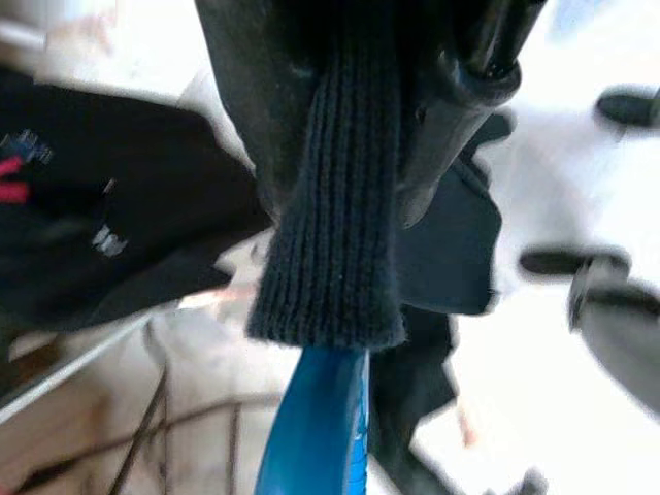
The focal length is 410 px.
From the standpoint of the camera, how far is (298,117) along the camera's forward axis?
61 millimetres

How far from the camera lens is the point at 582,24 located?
706mm

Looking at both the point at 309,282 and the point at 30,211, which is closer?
the point at 309,282

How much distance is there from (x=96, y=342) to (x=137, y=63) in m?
0.687

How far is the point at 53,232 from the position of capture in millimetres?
484

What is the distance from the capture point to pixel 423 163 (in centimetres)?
6.7

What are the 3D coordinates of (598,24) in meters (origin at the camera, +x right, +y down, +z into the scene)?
(0.460, -0.394, 0.700)

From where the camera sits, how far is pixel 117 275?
531mm

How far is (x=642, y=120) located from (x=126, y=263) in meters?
0.835

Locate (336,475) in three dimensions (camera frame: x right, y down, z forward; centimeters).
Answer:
(0.1, 3.0, 5.5)

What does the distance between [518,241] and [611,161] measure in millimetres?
206

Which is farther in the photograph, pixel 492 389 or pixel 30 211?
pixel 492 389

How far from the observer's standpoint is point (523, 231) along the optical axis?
78.7 cm

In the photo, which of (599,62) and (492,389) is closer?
(599,62)

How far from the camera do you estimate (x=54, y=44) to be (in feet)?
3.564

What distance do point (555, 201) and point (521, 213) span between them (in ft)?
0.203

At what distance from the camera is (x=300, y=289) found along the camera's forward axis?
0.201 ft
